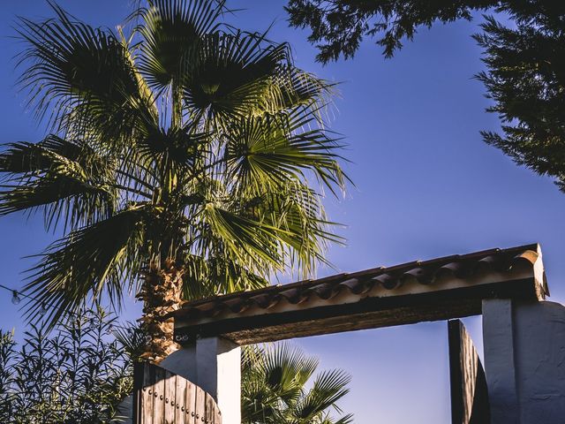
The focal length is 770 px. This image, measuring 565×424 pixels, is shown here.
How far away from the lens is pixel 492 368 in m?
5.51

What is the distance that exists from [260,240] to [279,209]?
0.59 metres

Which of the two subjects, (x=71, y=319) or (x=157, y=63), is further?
(x=157, y=63)

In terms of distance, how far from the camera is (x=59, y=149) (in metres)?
9.68

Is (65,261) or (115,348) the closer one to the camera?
(115,348)

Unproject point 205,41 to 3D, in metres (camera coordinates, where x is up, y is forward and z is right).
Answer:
(1.99, 8.94, -0.90)

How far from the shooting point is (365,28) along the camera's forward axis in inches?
297

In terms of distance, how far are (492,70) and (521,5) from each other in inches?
46.5

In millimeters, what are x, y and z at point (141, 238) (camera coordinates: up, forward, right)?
(-310, 9133, -1677)

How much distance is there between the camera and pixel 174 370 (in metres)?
6.82

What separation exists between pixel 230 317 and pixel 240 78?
11.2 feet

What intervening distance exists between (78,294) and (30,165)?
158 cm

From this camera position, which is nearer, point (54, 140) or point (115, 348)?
point (115, 348)

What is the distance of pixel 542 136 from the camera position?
27.2 feet

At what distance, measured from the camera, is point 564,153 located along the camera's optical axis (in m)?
7.80

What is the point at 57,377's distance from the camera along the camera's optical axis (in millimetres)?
7164

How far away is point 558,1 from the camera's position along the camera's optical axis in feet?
21.7

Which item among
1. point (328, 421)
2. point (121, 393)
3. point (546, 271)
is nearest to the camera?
point (546, 271)

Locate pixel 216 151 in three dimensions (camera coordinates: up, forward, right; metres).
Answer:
(0.72, 9.08, -0.78)

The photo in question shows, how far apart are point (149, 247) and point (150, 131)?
138 centimetres

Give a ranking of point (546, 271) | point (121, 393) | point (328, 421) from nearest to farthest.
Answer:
point (546, 271) < point (121, 393) < point (328, 421)

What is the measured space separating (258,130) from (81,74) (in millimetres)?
2245

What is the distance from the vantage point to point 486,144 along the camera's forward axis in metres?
9.62
